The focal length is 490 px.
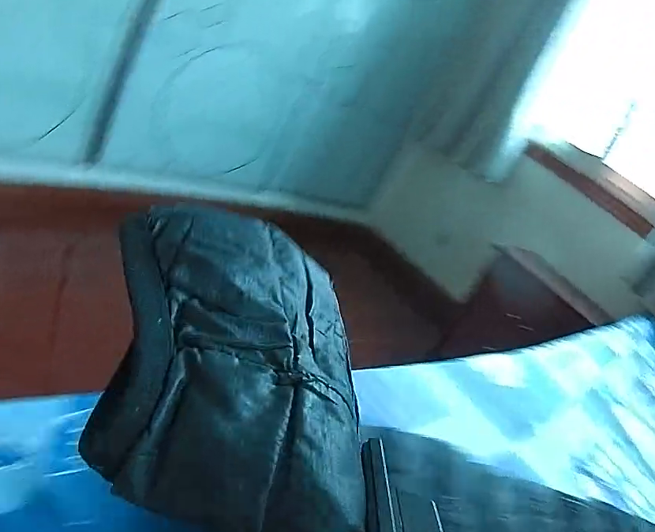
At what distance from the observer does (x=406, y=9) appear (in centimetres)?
182.3

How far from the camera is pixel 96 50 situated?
130.0 centimetres

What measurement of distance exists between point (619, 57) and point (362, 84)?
1172 millimetres

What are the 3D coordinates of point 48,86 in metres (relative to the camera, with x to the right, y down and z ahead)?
(-0.871, -0.596, 1.269)

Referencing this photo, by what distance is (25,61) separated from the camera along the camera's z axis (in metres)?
1.176

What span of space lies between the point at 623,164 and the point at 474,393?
1.857 meters

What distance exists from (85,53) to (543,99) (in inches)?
73.97

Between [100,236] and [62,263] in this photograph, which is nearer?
[62,263]

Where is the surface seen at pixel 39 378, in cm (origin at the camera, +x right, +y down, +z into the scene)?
(-62.4, 22.0, 89.0)

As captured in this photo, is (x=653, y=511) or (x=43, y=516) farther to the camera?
(x=653, y=511)

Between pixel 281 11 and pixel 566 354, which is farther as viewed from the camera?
pixel 281 11

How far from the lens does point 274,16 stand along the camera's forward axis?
153.4 centimetres

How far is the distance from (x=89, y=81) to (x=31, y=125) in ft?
0.767

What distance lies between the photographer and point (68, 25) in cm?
119.5

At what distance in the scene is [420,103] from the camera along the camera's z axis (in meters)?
2.213

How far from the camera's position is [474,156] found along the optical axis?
1939 millimetres

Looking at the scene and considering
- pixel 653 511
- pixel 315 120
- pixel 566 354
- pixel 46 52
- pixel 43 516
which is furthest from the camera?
pixel 315 120

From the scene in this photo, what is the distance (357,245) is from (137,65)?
1367mm

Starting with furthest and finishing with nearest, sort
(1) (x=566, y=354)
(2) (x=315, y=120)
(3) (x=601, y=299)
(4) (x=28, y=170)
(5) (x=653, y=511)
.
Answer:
1. (2) (x=315, y=120)
2. (3) (x=601, y=299)
3. (4) (x=28, y=170)
4. (1) (x=566, y=354)
5. (5) (x=653, y=511)

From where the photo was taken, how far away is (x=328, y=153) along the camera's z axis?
208.9 cm

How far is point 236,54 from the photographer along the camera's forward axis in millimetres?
1558

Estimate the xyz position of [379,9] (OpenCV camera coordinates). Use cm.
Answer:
(19.5, -104.3, 175.3)

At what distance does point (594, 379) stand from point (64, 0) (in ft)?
5.332
